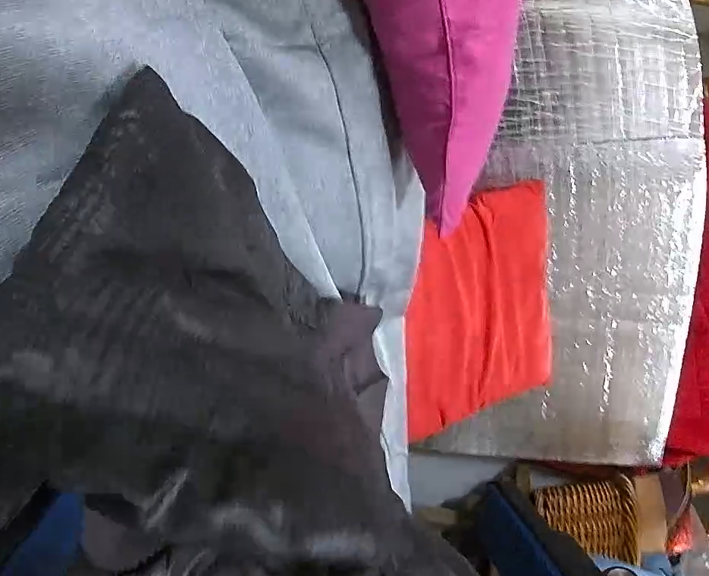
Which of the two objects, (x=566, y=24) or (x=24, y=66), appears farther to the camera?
(x=566, y=24)

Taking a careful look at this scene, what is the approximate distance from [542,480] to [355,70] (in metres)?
0.942

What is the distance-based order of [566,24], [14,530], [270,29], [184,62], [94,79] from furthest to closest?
[566,24]
[270,29]
[184,62]
[94,79]
[14,530]

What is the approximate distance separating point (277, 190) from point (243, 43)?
10.5 cm

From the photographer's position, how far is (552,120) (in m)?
0.713

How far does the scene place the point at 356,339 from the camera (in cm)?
39.8

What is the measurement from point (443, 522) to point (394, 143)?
3.283ft

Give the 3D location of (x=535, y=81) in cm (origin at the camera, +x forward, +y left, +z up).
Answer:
(69.6, -31.4, 35.1)

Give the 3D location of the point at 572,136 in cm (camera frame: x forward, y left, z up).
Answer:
(71.1, -37.8, 26.3)

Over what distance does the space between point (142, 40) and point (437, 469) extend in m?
1.099

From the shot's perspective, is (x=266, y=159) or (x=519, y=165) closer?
(x=266, y=159)

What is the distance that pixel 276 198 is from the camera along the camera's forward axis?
307 millimetres

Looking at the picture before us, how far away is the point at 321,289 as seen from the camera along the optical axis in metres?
0.366

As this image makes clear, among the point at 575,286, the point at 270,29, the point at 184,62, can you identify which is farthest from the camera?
the point at 575,286

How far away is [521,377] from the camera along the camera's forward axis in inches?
32.79

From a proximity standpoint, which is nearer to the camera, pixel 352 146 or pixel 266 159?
pixel 266 159

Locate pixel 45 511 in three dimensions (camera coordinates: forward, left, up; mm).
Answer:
(74, 64, -46)

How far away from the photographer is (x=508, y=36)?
29.8 cm

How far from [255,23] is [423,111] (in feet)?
0.434

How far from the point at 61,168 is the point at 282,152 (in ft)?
0.613

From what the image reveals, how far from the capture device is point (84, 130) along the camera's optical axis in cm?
15.5

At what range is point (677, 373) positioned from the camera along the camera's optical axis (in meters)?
0.775

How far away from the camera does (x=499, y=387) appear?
2.682 feet
